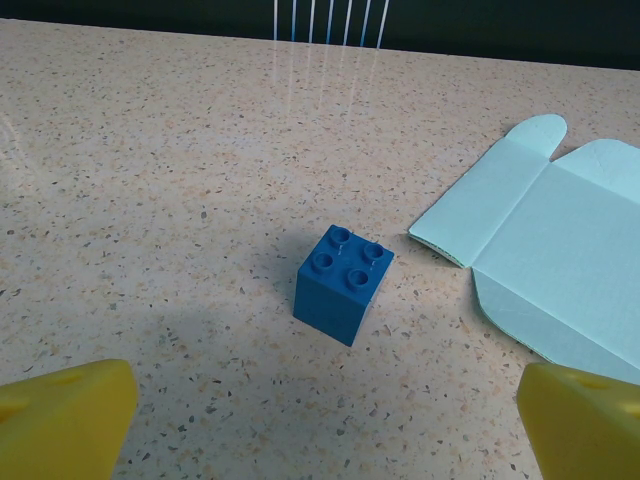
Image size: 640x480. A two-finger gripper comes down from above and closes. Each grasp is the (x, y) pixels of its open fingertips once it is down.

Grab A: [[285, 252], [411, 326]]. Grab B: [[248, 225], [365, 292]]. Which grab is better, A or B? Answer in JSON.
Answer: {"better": "A", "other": "finger_hits_object"}

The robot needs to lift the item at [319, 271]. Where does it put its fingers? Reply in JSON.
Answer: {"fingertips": [[289, 271], [392, 322]]}

